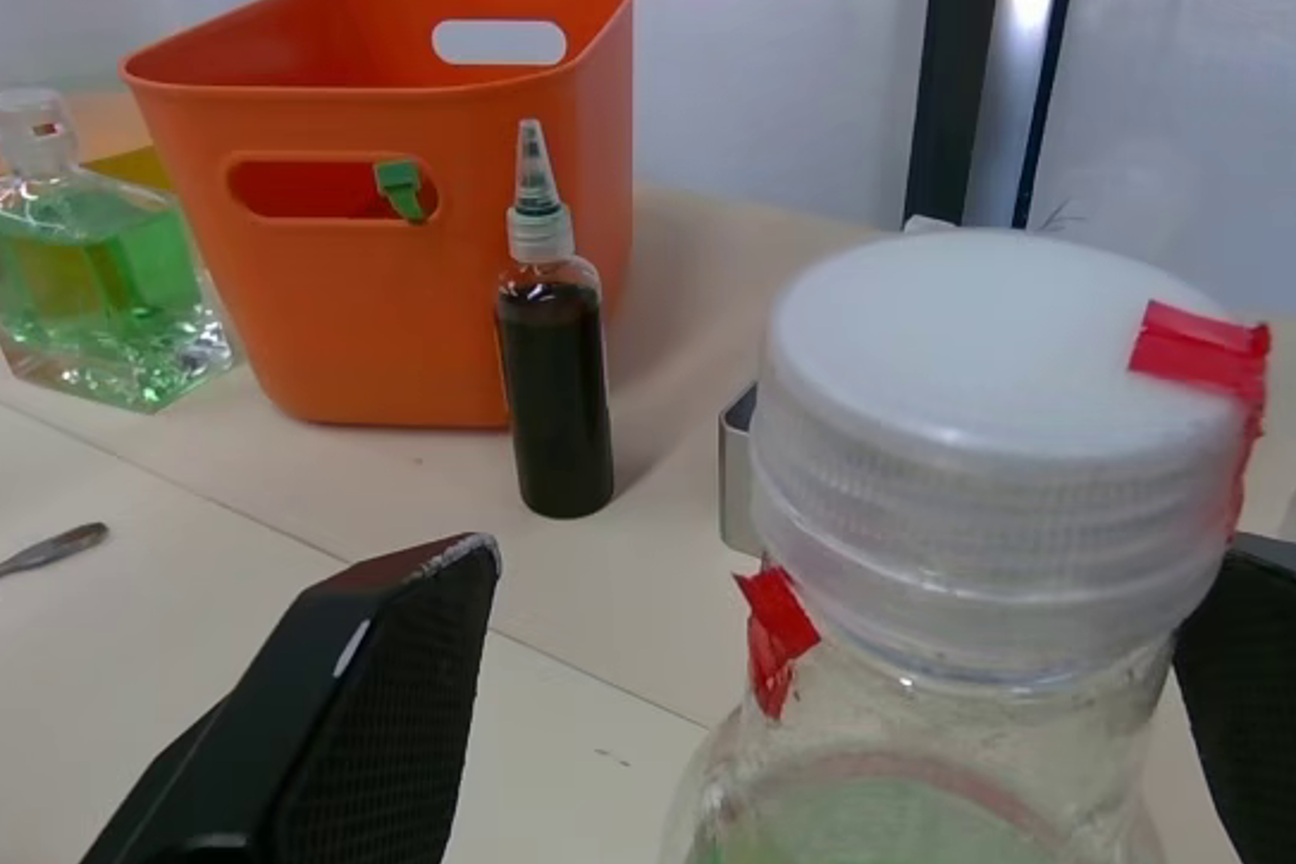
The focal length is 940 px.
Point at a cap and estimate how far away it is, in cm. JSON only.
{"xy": [991, 500], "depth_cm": 6.0}
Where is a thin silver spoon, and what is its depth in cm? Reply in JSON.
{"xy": [89, 535], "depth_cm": 35.4}
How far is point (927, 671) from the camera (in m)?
0.069
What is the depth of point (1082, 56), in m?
0.658
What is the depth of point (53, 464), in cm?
39.5
